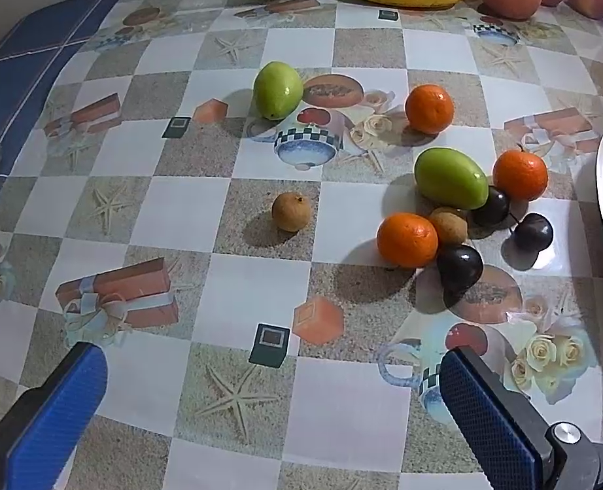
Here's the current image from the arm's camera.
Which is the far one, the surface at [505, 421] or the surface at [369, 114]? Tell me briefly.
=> The surface at [369, 114], I'd say.
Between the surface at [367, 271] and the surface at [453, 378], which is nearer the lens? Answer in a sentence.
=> The surface at [453, 378] is in front.
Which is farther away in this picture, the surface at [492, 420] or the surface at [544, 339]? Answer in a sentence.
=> The surface at [544, 339] is further.
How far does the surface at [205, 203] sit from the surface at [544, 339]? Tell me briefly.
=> About 25.0 centimeters, straight-line.
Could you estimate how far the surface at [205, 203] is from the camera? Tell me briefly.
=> Roughly 28.5 centimeters.
